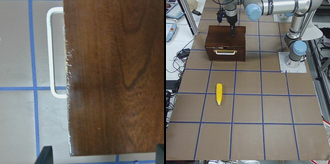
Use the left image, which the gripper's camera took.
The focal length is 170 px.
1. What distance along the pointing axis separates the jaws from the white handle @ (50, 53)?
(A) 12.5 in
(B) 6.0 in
A
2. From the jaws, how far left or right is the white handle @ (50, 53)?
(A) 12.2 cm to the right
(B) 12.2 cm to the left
B
